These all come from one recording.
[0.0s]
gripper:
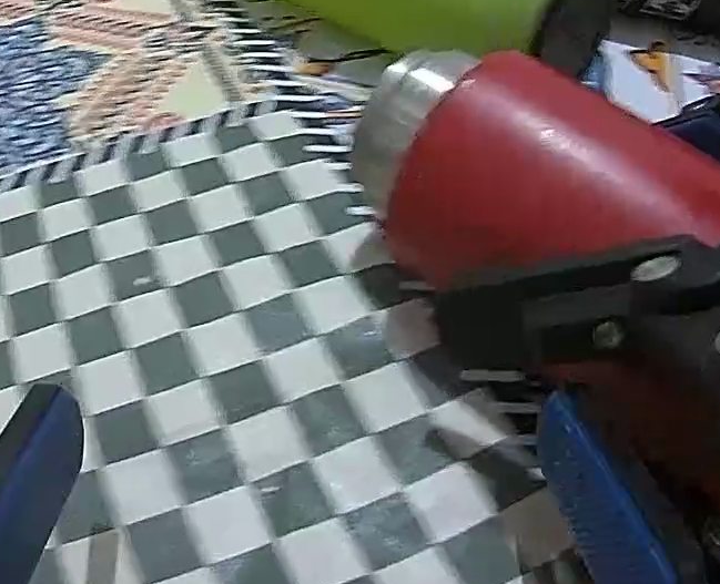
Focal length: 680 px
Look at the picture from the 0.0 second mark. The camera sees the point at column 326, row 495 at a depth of 14.3 cm.
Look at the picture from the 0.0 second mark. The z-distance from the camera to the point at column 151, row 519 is 13.7 cm.
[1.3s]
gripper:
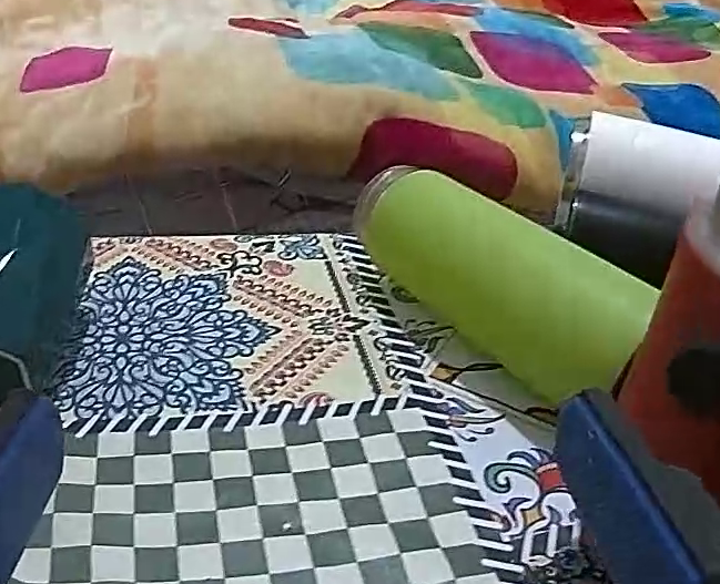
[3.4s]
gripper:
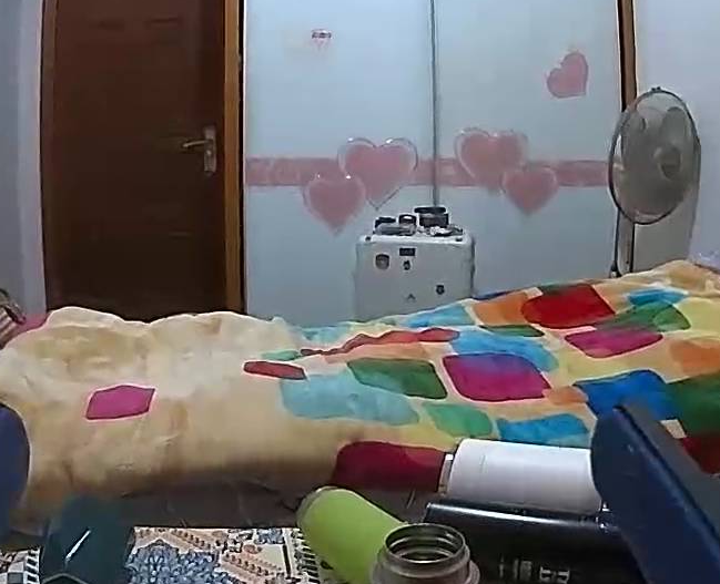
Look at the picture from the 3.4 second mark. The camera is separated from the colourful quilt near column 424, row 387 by 102.8 cm.
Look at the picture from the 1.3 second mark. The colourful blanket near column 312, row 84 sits 59.7 cm from the camera.
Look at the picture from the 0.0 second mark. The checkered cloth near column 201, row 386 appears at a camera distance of 15.8 cm.
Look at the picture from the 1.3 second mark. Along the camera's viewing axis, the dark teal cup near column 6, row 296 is 24.2 cm out.
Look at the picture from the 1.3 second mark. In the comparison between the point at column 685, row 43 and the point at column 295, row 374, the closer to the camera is the point at column 295, row 374.
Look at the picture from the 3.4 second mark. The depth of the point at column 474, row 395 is 102.4 cm.
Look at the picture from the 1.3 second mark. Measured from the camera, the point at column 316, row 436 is 27.2 cm away.
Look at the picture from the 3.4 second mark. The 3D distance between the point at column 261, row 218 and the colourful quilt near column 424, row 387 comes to 151.8 cm.
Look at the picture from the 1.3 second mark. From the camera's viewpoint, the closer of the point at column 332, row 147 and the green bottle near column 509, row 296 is the green bottle near column 509, row 296.
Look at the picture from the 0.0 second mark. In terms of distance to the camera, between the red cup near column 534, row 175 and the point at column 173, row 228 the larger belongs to the point at column 173, row 228.
